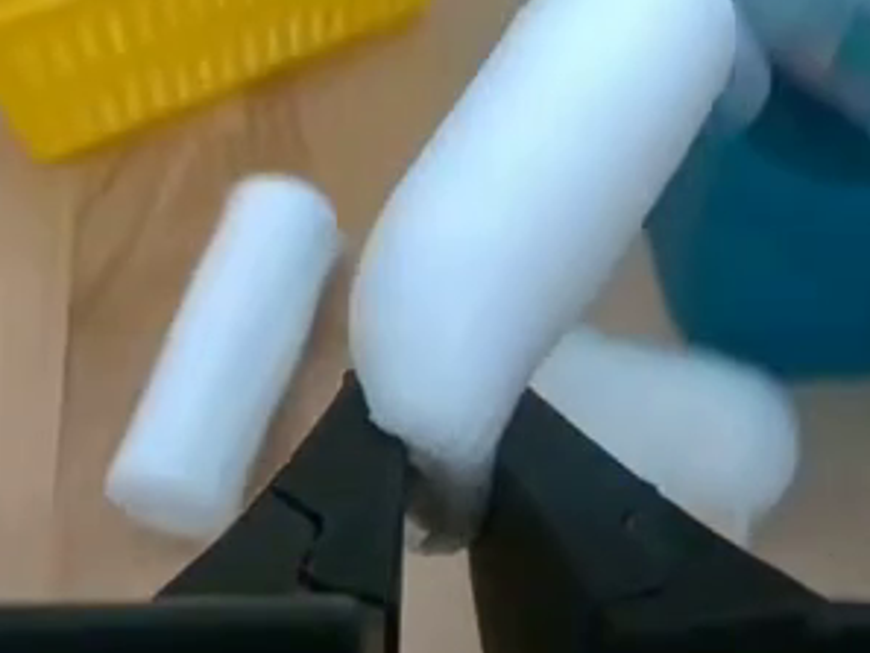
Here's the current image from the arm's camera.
Jaw opening for the white roll at pixel (247, 311)?
1) 0.056 m
2) 0.026 m
2) 0.026 m
What's the biggest dimension of the white roll at pixel (247, 311)?
1) 0.046 m
2) 0.082 m
3) 0.146 m
2) 0.082 m
Quick one: depth of the white roll at pixel (247, 311)?
1) 0.338 m
2) 0.201 m
2) 0.201 m
